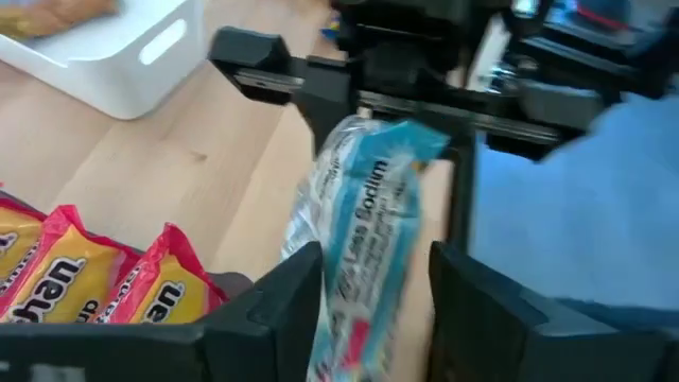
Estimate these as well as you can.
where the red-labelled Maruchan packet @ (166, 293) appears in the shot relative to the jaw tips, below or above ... below
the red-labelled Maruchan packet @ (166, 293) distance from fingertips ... 12.7 centimeters
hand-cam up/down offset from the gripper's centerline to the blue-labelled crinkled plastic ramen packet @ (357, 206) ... up by 1.3 centimeters
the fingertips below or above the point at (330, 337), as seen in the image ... above
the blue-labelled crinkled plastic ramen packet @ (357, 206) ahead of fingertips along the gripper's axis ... 0.8 centimeters
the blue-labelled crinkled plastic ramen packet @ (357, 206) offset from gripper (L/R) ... left by 0.5 centimeters
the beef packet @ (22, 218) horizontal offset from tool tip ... left by 18.2 centimeters
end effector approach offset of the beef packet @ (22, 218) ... 7.0 centimeters
